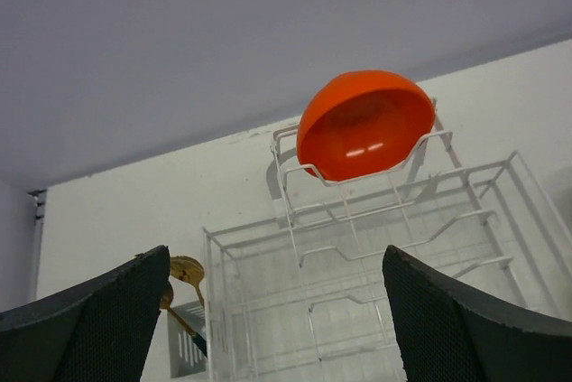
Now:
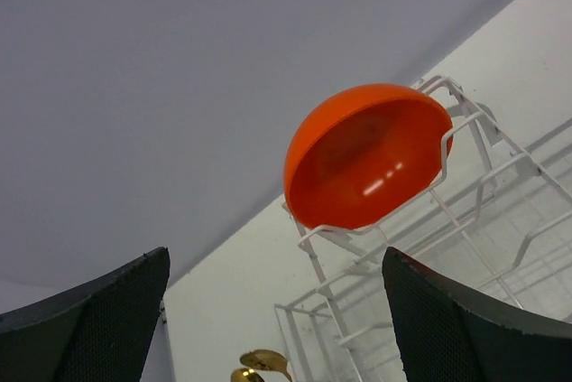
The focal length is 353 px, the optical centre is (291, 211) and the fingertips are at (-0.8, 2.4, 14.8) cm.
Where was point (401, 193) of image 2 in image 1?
[372, 166]
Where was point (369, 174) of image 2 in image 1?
[356, 142]
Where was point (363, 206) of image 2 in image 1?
[342, 164]
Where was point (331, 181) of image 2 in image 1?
[330, 135]
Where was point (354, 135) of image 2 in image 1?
[363, 107]
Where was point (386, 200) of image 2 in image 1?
[359, 167]
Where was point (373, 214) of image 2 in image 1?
[346, 173]
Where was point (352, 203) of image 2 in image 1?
[336, 158]
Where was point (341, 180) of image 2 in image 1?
[336, 137]
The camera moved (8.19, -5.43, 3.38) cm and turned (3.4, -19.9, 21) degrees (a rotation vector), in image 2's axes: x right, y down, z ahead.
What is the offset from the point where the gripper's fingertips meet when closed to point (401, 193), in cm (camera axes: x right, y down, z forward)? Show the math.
In image 1: (372, 166)
Lens distortion: small
Corrected for the turn = (372, 166) rotated by (-3.4, 19.9, -21) degrees = (492, 128)
Shift in x = 492 − 401 = 91 px
Pixels from centre = 492 − 291 = 201 px
Depth = (focal length × move right − pixels from centre × move ahead) ÷ shift = (353 × 8.19 − 201 × 3.38) ÷ 91 = (2891.07 − 679.38) ÷ 91 = 2211.69 ÷ 91 = 24.3 cm
Right of the camera = (x − centre x) × depth ÷ focal length = (401 − 291) × 24.3 ÷ 353 = 7.6 cm
Down from the camera = (y − centre y) × depth ÷ focal length = (193 − 211) × 24.3 ÷ 353 = -1.2 cm
From the fingertips = (right, down, depth) − fingertips = (7.6, -1.2, 24.3) − (-0.8, 2.4, 14.8) = (8.4, -3.6, 9.5) cm
Between the fingers? no
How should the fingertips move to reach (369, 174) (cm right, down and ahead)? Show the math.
In image 1: (356, 142)
Lens distortion: small
Corrected for the turn = (356, 142) rotated by (-3.4, 19.9, -21) degrees = (462, 112)
Shift in x = 462 − 369 = 93 px
Pixels from centre = 462 − 291 = 171 px
Depth = (focal length × move right − pixels from centre × move ahead) ÷ shift = (353 × 8.19 − 171 × 3.38) ÷ 93 = (2891.07 − 577.98) ÷ 93 = 2313.09 ÷ 93 = 24.9 cm
Right of the camera = (x − centre x) × depth ÷ focal length = (369 − 291) × 24.9 ÷ 353 = 5.5 cm
Down from the camera = (y − centre y) × depth ÷ focal length = (174 − 211) × 24.9 ÷ 353 = -2.6 cm
From the fingertips = (right, down, depth) − fingertips = (5.5, -2.6, 24.9) − (-0.8, 2.4, 14.8) = (6.3, -5.0, 10.1) cm
Between the fingers? no
